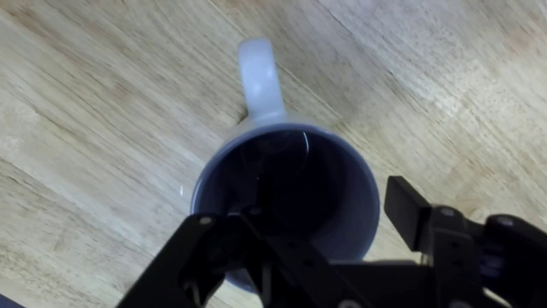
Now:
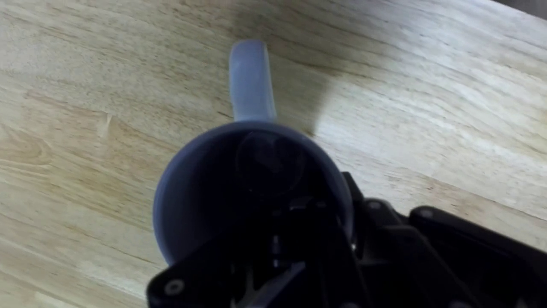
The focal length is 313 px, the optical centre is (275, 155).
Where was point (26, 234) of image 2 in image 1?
out of view
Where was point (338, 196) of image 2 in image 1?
on the gripper
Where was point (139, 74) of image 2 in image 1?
out of view
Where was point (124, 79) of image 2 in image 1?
out of view
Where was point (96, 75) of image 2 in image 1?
out of view
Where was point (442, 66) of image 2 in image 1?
out of view
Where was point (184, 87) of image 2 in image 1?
out of view
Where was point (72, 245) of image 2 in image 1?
out of view
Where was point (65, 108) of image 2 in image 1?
out of view
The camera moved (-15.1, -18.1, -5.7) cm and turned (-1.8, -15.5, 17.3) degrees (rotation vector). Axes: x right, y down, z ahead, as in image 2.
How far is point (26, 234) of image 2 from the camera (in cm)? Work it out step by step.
Same point in image 1: out of view, so can't triangulate
Depth by eye: about 35.6 cm
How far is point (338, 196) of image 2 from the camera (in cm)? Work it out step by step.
Same point in image 1: it moves with the camera, so can't triangulate
Depth by eye: about 13.2 cm
